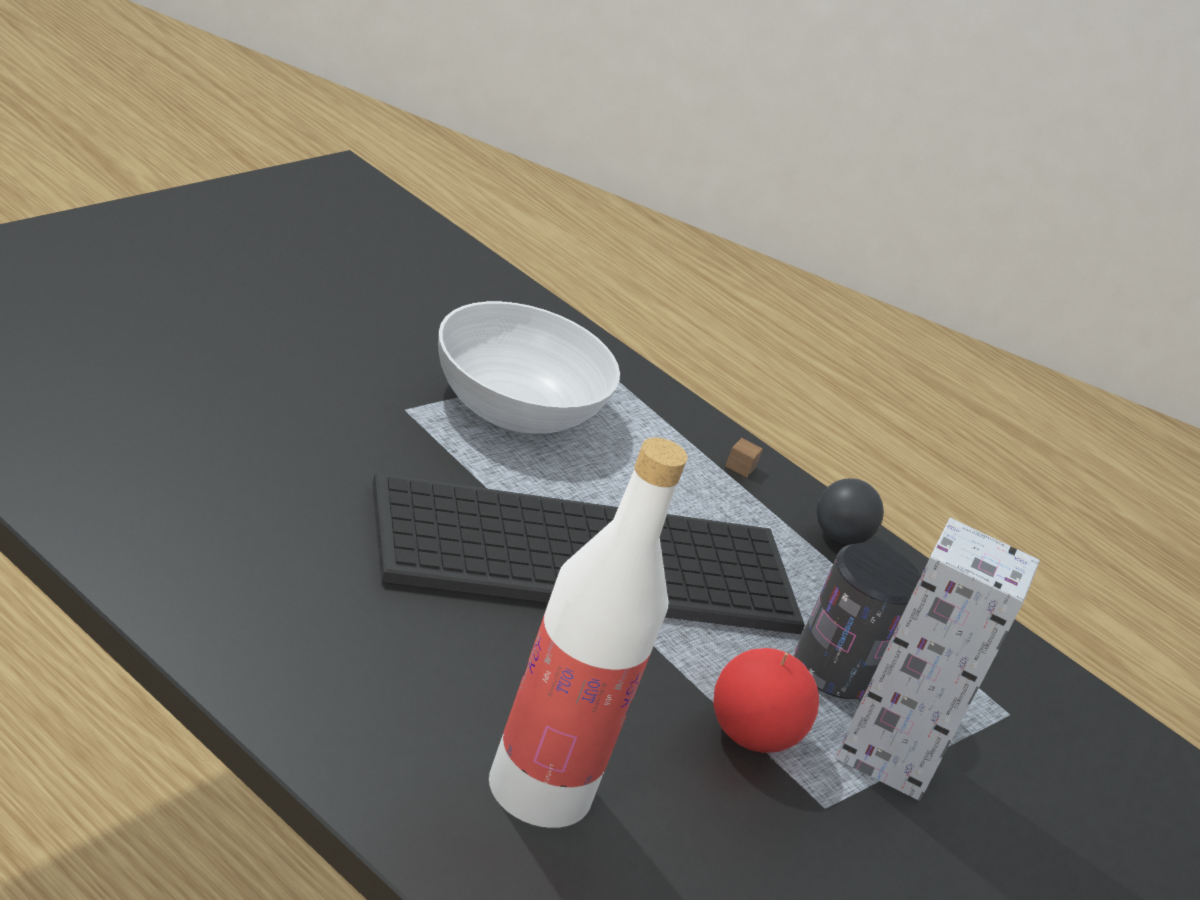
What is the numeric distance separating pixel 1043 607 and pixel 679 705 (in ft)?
6.686

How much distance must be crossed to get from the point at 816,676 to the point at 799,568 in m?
0.162

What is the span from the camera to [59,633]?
8.689ft

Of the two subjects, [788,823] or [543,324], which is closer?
[788,823]

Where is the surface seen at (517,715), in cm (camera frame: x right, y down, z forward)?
(-5.7, 18.2, 132.3)

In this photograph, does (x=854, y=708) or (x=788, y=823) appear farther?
(x=854, y=708)

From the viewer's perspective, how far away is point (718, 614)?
1587 mm

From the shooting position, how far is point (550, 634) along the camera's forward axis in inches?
50.28

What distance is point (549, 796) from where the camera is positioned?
4.365ft

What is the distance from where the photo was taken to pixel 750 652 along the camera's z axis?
1.465m

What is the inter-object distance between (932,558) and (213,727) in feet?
1.718

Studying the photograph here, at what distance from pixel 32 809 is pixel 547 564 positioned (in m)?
1.105

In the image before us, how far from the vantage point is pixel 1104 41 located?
3.823m

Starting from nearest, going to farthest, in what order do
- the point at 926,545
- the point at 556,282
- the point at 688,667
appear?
the point at 688,667, the point at 926,545, the point at 556,282

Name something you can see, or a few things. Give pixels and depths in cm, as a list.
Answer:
- ball (850, 511): 170.9 cm
- bowl (525, 366): 181.8 cm

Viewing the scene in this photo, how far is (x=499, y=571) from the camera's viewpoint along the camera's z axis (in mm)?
1542

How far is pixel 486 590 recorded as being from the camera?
1535mm

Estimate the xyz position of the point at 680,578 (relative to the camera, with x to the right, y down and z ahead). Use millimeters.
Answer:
(67, 107, 1604)
